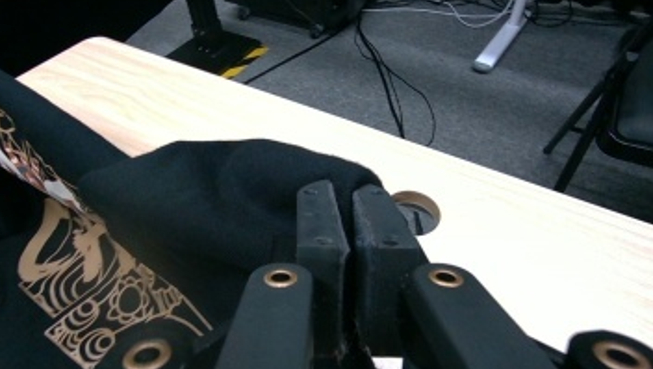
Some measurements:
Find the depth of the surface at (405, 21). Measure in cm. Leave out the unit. 185.7
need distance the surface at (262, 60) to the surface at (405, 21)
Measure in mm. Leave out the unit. 687
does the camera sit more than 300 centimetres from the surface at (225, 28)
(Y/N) N
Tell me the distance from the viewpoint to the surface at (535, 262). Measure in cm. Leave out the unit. 32.4
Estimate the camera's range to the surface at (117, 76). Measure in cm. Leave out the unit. 51.8
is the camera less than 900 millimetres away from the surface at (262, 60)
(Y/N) N
